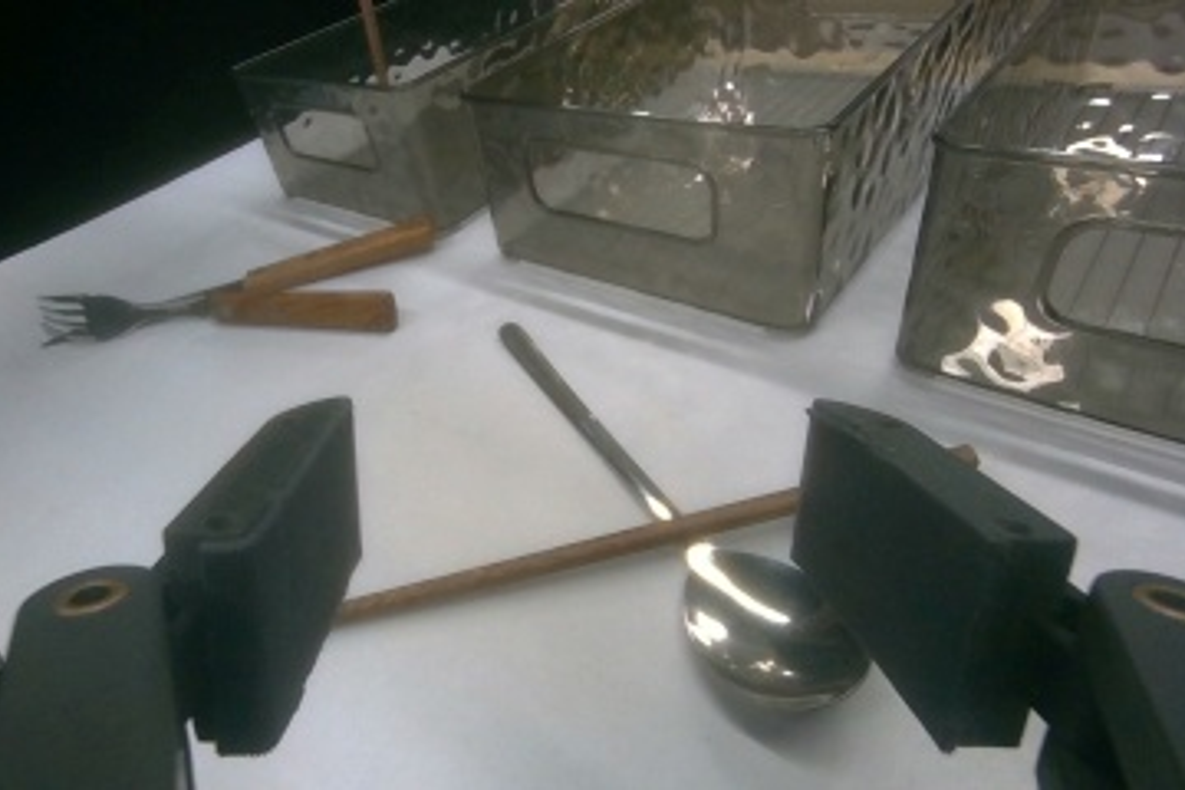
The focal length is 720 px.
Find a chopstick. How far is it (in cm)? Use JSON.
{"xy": [557, 561], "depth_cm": 19.9}
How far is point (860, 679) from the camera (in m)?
0.149
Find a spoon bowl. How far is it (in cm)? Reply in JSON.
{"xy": [775, 630], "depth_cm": 15.9}
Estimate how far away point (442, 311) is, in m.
0.314
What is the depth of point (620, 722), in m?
0.165
